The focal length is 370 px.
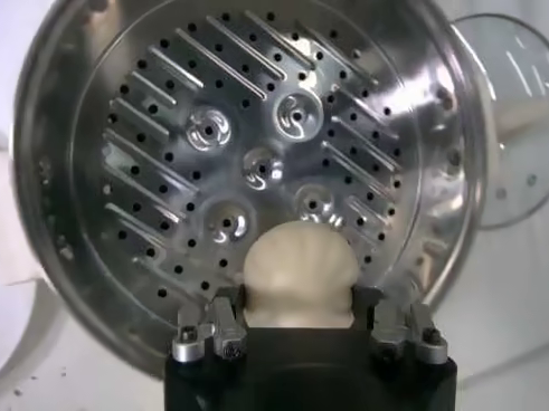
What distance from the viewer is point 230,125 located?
0.290 metres

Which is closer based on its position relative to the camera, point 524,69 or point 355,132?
point 355,132

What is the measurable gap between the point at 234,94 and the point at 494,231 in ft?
1.379

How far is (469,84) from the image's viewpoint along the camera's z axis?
10.08 inches

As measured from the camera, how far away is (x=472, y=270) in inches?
19.79

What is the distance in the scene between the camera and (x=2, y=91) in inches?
15.40

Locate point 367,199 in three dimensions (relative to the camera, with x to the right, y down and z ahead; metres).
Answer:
(0.079, -0.005, 0.314)

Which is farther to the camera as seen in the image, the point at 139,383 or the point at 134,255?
the point at 139,383

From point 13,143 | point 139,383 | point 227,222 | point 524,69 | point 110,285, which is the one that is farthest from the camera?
point 524,69

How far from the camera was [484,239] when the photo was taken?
0.505m

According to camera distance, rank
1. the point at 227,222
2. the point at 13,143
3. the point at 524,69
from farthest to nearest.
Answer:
the point at 524,69, the point at 227,222, the point at 13,143

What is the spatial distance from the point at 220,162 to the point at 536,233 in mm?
482

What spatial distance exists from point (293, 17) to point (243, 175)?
133mm

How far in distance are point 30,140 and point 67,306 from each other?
9.6 centimetres

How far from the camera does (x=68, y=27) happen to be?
0.209m

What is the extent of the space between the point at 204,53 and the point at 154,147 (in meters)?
0.082

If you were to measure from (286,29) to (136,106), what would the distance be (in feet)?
0.432

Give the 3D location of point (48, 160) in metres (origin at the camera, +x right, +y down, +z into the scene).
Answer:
(-0.140, -0.028, 0.232)

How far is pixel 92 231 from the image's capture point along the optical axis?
27.1cm

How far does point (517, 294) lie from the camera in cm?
51.8

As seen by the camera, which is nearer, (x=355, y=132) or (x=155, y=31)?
(x=155, y=31)

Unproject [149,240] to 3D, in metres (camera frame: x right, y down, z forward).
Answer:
(-0.096, 0.027, 0.285)

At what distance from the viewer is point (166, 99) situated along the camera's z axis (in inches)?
11.03
